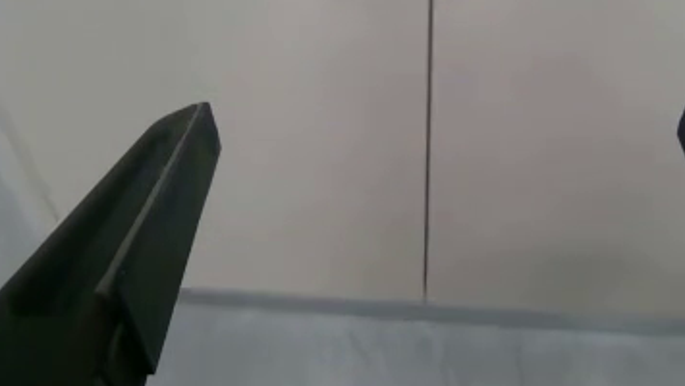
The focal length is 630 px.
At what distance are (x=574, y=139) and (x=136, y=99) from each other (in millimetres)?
403

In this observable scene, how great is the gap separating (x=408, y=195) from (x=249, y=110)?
0.178m

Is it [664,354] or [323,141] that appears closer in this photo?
[323,141]

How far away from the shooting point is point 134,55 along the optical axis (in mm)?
554

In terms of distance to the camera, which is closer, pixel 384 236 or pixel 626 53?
pixel 626 53

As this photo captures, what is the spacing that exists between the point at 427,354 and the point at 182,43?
1.775 feet

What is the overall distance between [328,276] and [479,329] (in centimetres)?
26.3

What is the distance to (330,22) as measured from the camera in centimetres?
49.8

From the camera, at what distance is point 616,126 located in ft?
1.733

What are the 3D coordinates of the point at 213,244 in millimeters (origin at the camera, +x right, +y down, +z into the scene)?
(-144, 56, 740)

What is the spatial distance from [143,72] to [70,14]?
2.90 inches

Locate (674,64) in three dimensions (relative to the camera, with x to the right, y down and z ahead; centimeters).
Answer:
(26.8, -10.3, 47.3)

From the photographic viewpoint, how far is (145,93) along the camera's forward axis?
586mm

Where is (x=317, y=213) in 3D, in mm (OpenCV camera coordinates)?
(-24, 20, 675)

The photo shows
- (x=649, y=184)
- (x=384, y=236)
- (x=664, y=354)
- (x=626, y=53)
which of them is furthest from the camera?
(x=664, y=354)

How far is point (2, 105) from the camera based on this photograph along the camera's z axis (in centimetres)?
62.6

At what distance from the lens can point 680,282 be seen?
67.4cm

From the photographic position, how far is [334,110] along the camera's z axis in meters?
0.566

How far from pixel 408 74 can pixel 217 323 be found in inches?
21.75

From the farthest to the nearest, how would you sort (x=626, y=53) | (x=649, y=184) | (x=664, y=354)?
(x=664, y=354) → (x=649, y=184) → (x=626, y=53)

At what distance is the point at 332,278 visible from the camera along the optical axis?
0.759 metres

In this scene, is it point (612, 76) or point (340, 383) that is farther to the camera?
point (340, 383)

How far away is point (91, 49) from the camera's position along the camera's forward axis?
0.557 m
